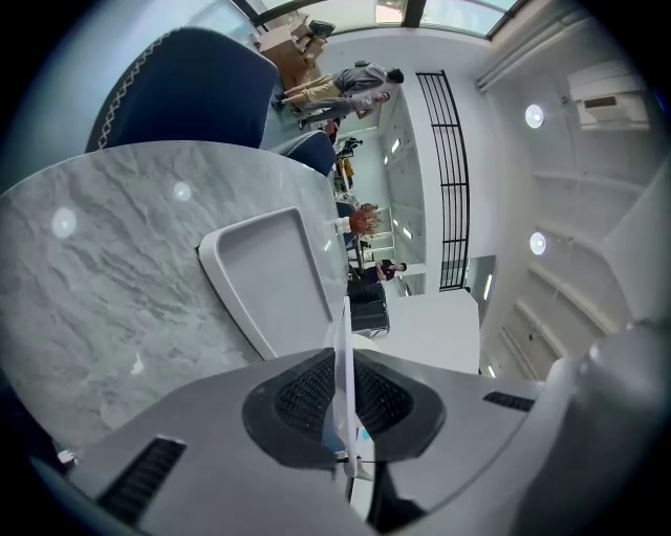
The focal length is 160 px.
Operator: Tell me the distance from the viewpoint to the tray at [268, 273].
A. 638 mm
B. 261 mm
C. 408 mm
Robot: B. 261 mm
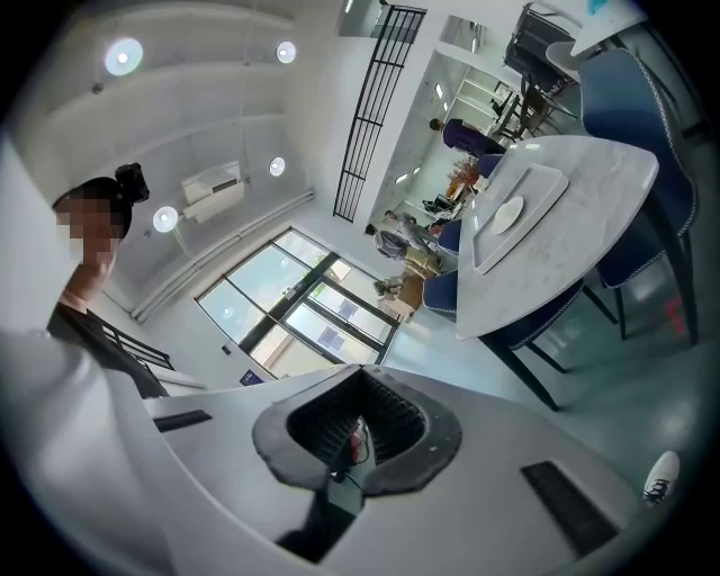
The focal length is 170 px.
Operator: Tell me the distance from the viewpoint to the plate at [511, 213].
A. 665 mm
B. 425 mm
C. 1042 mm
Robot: B. 425 mm
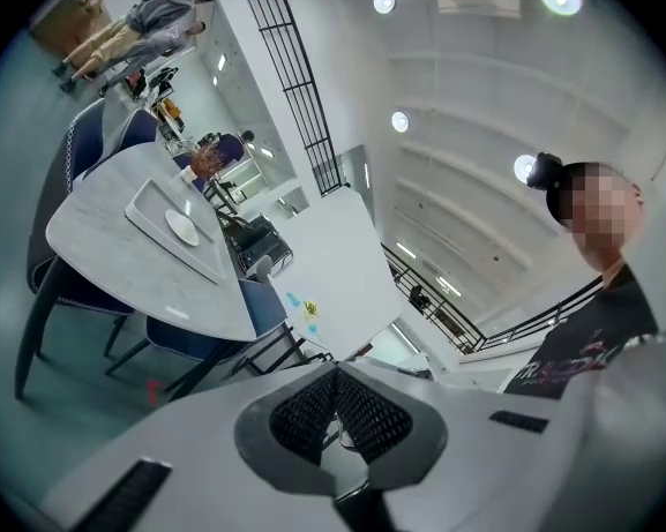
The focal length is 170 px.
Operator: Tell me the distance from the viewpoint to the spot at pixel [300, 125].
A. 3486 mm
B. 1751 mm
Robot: A. 3486 mm
